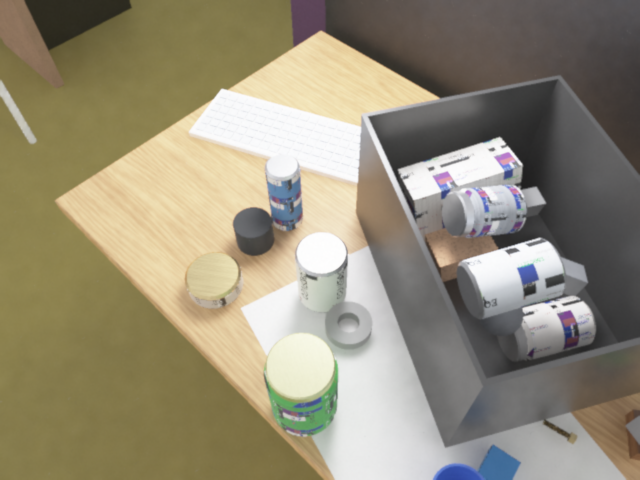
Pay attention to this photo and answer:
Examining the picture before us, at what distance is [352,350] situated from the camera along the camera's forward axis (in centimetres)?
80.4

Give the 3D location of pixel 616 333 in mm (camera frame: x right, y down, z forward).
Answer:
(424, 134, 801)

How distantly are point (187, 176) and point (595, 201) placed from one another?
26.06 inches

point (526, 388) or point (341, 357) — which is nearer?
point (526, 388)

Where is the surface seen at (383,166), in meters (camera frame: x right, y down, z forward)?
(0.081, -0.094, 0.718)

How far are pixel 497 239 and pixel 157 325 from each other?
1208mm

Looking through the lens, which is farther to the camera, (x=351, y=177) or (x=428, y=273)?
(x=351, y=177)

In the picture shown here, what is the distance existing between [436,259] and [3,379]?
4.810ft

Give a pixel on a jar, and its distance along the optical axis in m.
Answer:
[302, 383], 0.634 m

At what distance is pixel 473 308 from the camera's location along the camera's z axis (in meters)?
0.683

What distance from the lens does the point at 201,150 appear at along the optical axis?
1037 mm

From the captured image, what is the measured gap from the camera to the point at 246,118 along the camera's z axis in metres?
1.060

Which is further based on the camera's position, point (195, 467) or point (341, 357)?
point (195, 467)

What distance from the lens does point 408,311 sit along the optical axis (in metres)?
0.753

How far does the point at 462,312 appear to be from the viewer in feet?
2.733

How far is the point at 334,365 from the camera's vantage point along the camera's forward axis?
0.646 m

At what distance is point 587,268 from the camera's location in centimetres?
83.5

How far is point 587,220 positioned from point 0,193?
6.707ft
